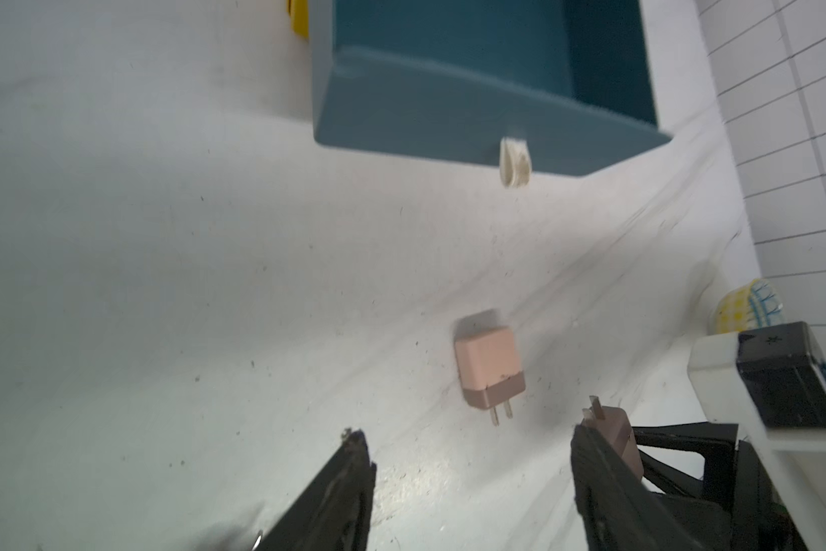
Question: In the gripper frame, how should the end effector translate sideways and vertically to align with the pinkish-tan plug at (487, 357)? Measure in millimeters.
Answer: Aligning the claw with the pinkish-tan plug at (487, 357) in gripper coordinates takes 18 millimeters to the right and 83 millimeters down.

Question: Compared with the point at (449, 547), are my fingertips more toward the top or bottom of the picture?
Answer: The fingertips are nearer the top of the picture than the point at (449, 547).

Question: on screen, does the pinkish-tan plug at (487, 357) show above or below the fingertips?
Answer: In the camera image, the pinkish-tan plug at (487, 357) is above the fingertips.

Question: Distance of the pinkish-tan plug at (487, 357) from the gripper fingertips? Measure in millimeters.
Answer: Measured at the fingertips, my distance to the pinkish-tan plug at (487, 357) is 146 millimeters.

